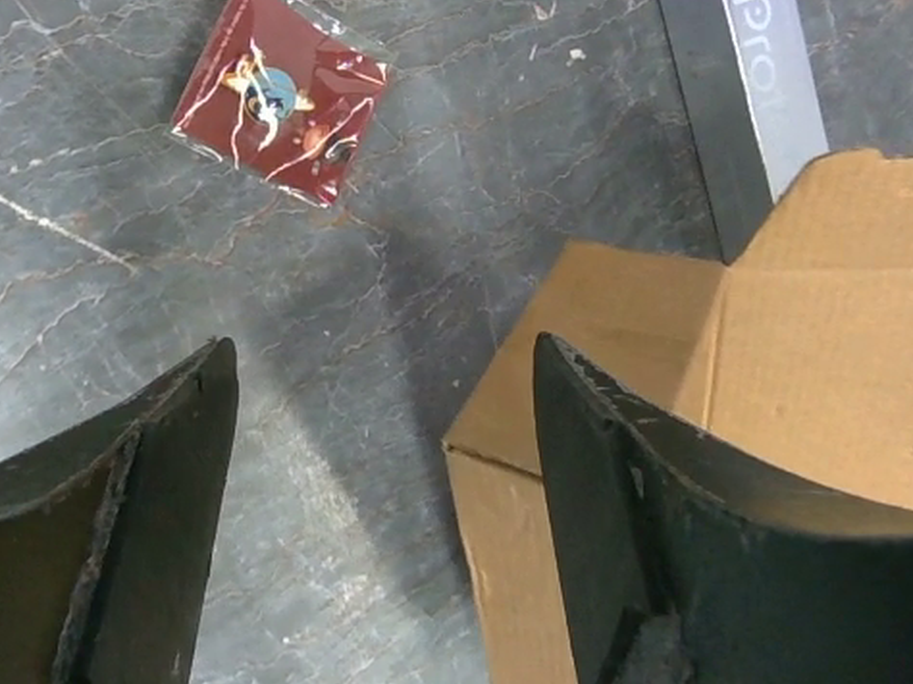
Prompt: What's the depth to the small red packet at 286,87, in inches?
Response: about 11 inches

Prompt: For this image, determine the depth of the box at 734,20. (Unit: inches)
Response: about 13 inches

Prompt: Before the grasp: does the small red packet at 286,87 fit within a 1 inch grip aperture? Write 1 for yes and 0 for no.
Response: 0

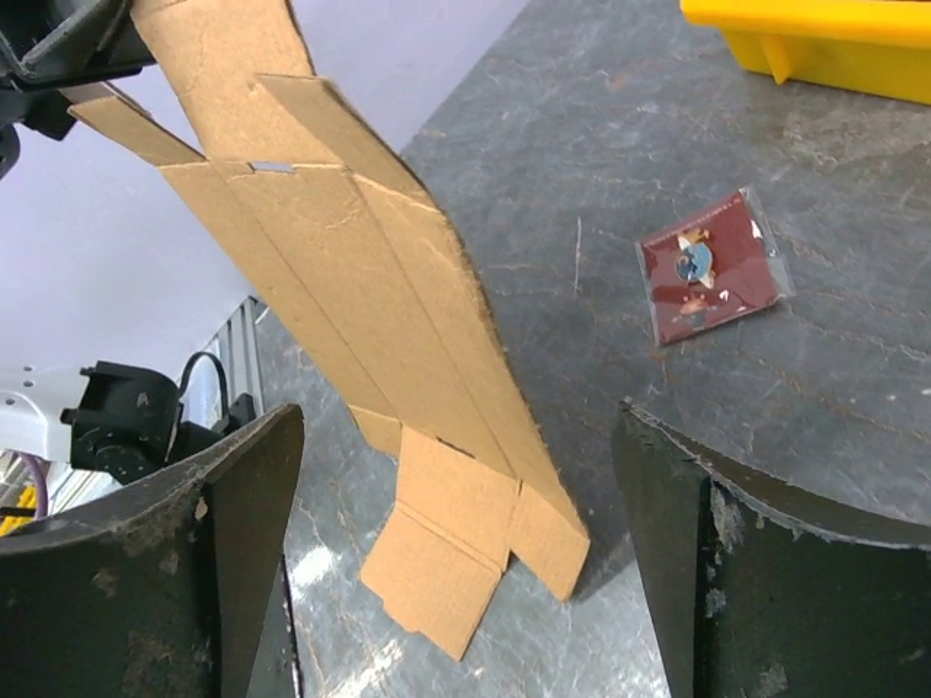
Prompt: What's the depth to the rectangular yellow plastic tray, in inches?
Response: about 10 inches

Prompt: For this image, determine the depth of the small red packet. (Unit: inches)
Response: about 12 inches

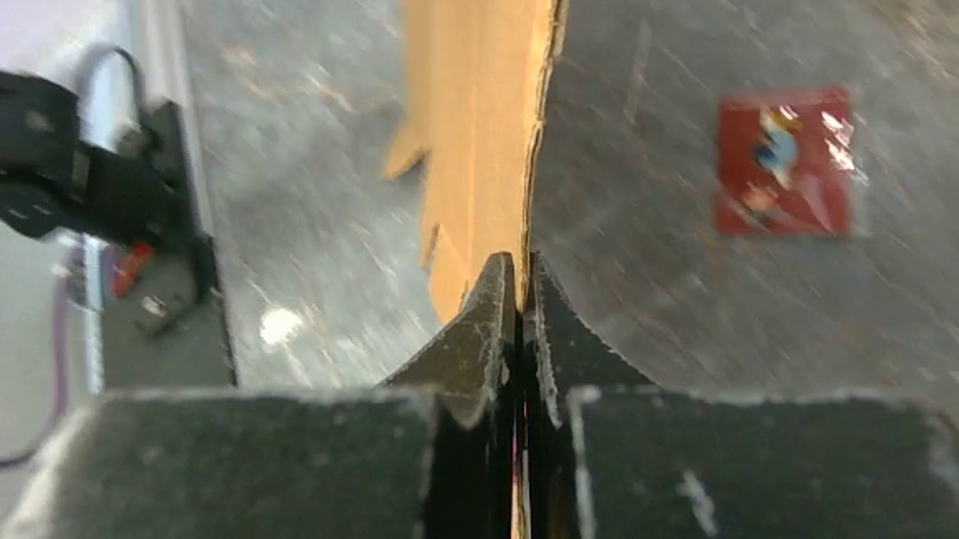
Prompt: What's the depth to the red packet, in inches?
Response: about 12 inches

